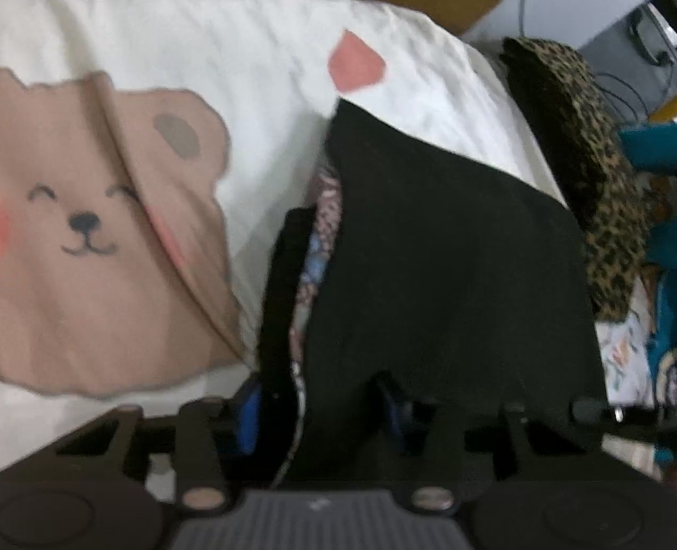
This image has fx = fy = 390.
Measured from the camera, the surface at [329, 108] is 10.2 in away.
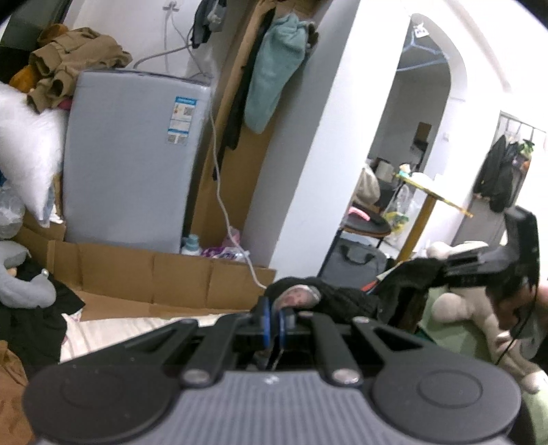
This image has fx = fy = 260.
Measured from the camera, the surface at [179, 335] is 3.1 in away.
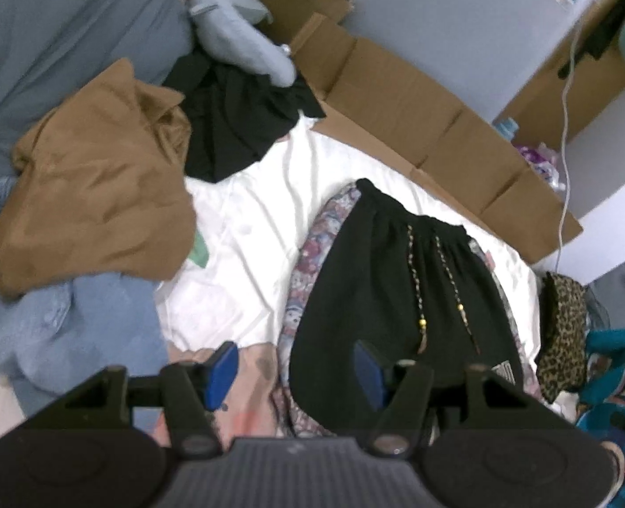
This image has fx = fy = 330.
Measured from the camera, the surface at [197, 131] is 19.8 in away.
